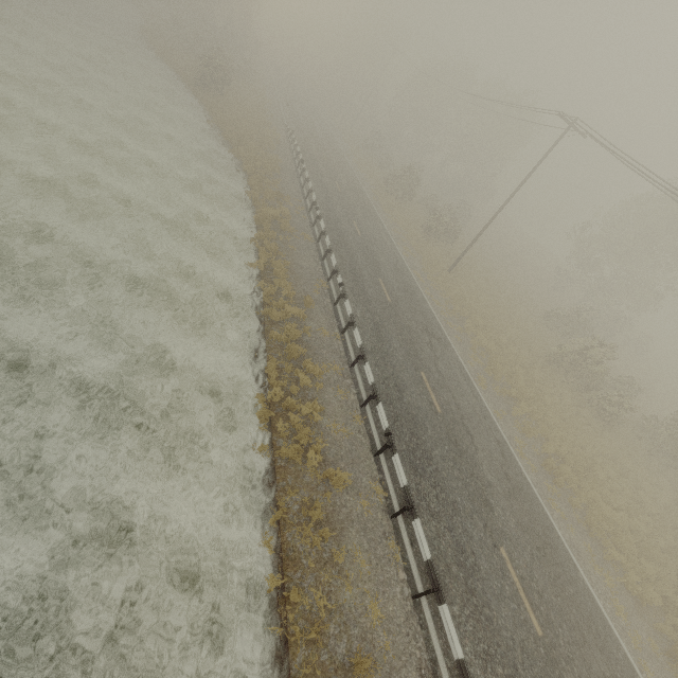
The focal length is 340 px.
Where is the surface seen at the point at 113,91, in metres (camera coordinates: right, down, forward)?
(-16.47, -18.09, 24.80)

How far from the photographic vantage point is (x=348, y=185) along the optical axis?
31719 millimetres

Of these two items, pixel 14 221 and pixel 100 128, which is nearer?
pixel 14 221

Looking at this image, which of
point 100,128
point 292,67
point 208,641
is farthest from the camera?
point 292,67

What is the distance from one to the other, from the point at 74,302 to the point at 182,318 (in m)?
3.36

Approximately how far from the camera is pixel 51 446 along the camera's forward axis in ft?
27.6

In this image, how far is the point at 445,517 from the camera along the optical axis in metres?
11.1

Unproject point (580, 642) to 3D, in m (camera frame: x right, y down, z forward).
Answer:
(7.19, 9.05, 10.11)

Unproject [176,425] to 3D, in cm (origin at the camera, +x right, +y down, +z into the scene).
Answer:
(-486, 258, 1014)

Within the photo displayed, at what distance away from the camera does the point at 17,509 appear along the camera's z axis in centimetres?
737

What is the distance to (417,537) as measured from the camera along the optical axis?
382 inches

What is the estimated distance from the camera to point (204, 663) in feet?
23.1

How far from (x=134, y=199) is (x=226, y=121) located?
53.5 ft

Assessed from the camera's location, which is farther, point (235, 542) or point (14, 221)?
point (14, 221)

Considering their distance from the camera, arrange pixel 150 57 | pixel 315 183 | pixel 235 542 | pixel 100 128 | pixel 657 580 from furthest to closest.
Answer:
1. pixel 150 57
2. pixel 315 183
3. pixel 100 128
4. pixel 657 580
5. pixel 235 542

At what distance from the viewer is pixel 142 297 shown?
509 inches

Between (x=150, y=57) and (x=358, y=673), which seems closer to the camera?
(x=358, y=673)

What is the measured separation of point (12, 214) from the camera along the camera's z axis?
1298 cm

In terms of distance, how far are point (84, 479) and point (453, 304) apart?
22103 millimetres

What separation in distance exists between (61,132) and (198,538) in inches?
869

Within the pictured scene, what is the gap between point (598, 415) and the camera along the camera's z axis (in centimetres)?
2155
